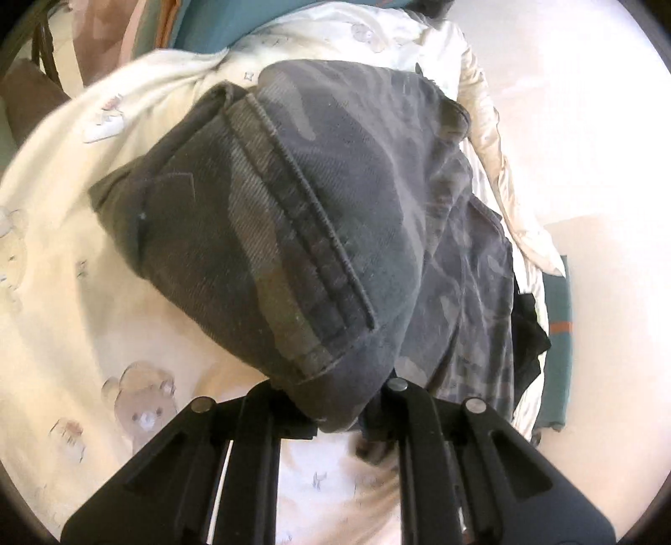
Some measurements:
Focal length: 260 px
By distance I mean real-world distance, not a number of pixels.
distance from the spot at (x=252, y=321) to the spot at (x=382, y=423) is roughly 5.3 cm
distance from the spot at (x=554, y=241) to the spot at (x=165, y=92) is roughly 190.4 cm
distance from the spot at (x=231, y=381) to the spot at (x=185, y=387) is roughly 2.8 cm
